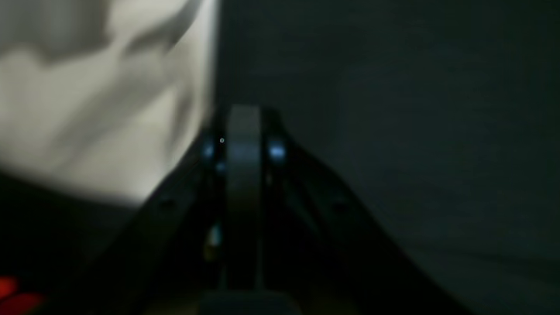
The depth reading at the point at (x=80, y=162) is 20.4 cm.
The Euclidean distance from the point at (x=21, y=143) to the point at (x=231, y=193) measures 16.1 cm.
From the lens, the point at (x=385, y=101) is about 19.4 cm away.
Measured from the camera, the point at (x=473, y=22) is 18.7 cm away.
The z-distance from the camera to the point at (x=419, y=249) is 21.0 cm.
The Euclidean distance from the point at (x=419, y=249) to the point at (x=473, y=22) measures 10.5 cm.
